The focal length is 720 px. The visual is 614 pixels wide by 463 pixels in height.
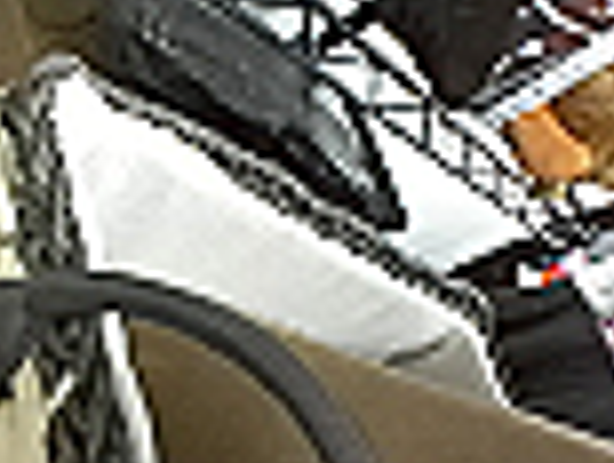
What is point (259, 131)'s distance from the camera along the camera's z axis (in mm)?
540

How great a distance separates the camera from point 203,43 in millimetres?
587

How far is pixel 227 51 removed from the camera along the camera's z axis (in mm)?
606

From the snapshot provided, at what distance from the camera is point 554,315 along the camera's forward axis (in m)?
1.521

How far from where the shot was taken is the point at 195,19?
0.612 m

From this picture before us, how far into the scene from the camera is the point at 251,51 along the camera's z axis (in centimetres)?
64.3

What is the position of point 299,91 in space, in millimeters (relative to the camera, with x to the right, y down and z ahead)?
(-9, -122, 642)

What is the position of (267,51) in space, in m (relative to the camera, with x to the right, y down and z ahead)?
(-0.038, -0.165, 0.672)

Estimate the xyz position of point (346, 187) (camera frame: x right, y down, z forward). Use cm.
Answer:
(2.9, -3.3, 56.4)

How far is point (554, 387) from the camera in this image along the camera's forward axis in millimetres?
1449

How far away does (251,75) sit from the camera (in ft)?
1.966

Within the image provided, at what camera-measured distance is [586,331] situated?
1472mm
